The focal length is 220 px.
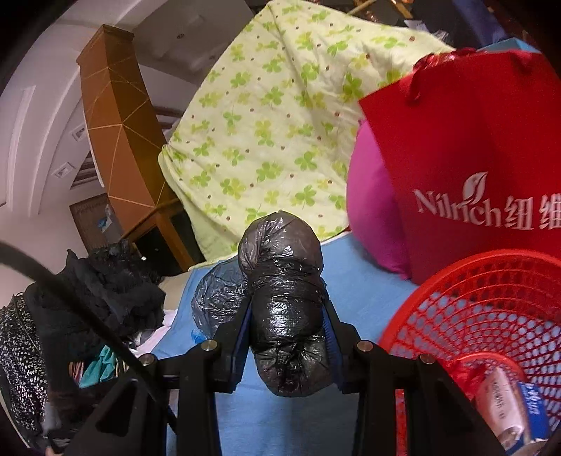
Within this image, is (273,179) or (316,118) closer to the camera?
(316,118)

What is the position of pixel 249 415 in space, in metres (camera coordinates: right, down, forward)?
(-0.052, 0.252, 0.248)

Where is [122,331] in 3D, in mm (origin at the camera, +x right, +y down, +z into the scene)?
(-597, 312, 587)

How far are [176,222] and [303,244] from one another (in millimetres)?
1150

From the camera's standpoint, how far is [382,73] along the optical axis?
398 mm

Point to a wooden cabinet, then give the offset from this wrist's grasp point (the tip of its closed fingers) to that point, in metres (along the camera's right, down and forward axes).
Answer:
[116,140], offset (-0.985, -0.660, 0.728)

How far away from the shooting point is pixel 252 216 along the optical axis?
966 mm

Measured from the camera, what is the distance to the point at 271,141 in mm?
935

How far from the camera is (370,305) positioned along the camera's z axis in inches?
14.18

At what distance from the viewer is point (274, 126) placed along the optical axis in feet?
2.973

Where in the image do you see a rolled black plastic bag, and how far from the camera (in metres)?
(286, 298), 0.108 metres

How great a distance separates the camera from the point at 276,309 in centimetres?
10.5

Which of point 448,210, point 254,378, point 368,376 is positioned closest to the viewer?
point 368,376

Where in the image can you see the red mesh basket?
[491, 302]

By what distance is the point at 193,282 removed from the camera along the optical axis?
0.783 meters

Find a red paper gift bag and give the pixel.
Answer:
(473, 158)

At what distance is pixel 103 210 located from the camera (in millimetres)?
3241

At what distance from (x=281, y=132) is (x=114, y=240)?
4.248m

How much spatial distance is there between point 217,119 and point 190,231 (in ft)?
2.155

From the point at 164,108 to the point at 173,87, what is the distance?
59.6 centimetres

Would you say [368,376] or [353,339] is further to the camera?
[353,339]
